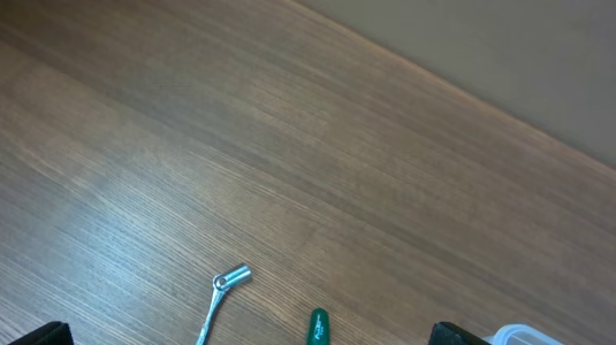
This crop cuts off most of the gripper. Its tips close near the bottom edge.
1. Is the green-handled screwdriver at a distance of less than 15 centimetres from the tips of the gripper fingers? Write 1 for yes and 0 for no.
0
